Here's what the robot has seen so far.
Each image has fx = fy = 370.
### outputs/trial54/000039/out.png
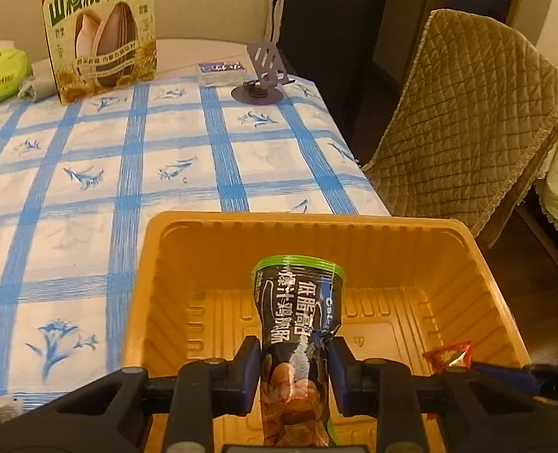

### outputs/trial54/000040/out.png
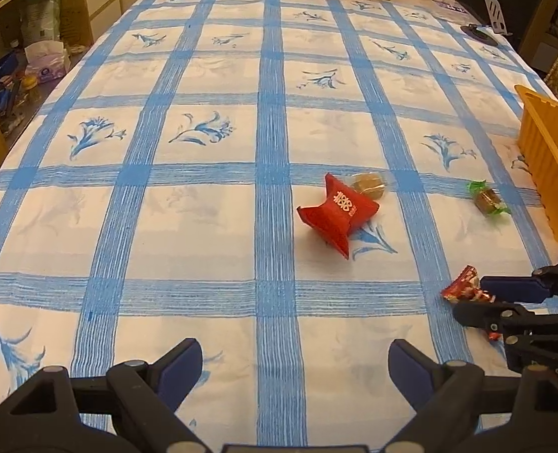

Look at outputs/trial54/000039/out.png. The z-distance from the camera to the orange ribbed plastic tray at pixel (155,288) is 24.1 centimeters.
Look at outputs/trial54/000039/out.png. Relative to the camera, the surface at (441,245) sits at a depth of 31.6 centimeters.
